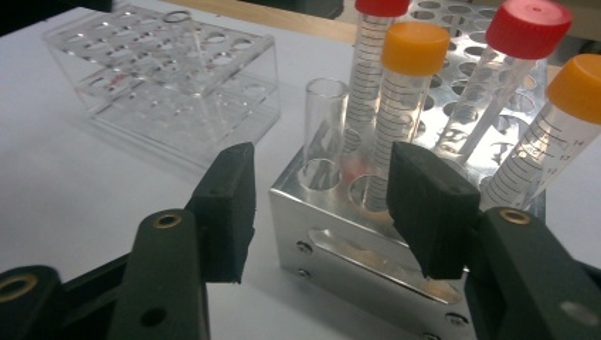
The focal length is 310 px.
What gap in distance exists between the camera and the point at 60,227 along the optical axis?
0.655 feet

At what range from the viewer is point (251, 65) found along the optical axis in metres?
0.23

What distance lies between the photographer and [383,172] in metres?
0.13

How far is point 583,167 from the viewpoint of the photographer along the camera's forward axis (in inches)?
9.03

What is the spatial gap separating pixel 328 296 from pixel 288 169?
8.1cm

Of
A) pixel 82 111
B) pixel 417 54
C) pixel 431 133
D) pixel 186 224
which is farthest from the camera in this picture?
pixel 82 111

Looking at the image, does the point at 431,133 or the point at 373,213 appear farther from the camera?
the point at 431,133

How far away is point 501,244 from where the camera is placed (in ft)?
0.20

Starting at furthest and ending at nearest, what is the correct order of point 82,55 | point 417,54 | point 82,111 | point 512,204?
1. point 82,111
2. point 82,55
3. point 512,204
4. point 417,54

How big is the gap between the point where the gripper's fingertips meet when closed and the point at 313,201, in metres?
0.01

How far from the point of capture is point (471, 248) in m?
0.07

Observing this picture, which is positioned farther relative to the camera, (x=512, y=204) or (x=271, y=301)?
(x=271, y=301)

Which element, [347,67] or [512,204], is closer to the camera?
[512,204]

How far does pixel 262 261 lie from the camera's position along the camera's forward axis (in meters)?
0.18

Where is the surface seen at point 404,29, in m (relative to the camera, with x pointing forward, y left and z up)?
(0.101, -0.035, 0.047)

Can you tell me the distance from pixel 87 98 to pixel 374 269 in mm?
279

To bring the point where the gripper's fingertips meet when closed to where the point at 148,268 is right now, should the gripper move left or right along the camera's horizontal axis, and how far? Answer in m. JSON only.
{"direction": "left", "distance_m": 0.037}

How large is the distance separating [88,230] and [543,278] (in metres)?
0.23

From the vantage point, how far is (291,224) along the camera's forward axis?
138mm

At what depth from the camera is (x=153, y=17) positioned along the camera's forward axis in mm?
252

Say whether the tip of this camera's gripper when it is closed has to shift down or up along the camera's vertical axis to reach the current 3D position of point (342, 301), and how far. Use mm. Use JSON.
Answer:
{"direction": "down", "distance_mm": 63}

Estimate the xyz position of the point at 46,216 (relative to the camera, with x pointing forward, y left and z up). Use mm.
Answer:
(205, 171, -30)

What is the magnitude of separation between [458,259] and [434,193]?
1.9cm

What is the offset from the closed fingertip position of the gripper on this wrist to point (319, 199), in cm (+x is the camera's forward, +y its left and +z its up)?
(1.1, 0.1, -0.3)

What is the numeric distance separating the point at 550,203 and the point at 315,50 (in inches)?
10.43

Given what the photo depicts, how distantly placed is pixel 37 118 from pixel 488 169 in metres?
0.35

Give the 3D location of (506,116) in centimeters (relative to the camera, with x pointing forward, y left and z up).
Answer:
(15.5, -10.5, 2.7)
